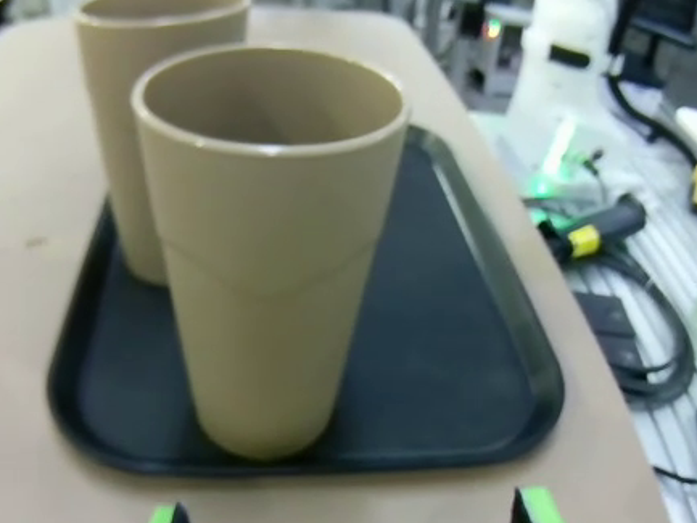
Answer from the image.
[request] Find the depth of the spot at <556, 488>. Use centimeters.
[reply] 25.8
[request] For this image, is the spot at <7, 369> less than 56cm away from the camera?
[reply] Yes.
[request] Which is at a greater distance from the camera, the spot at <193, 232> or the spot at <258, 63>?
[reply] spot at <258, 63>
